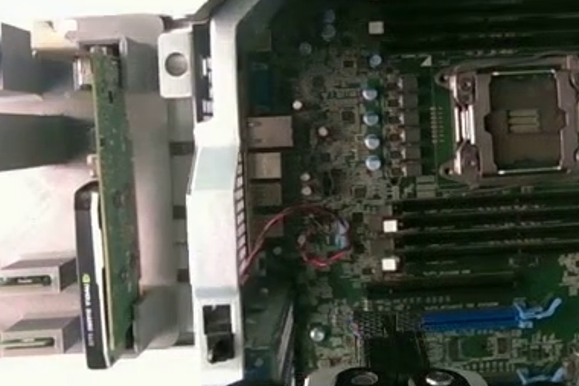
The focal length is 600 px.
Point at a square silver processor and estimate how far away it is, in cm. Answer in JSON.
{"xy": [523, 110], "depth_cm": 36.3}
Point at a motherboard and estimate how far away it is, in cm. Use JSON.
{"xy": [470, 141], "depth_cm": 35.8}
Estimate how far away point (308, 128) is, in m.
0.361
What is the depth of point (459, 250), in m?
0.360
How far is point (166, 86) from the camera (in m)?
0.226
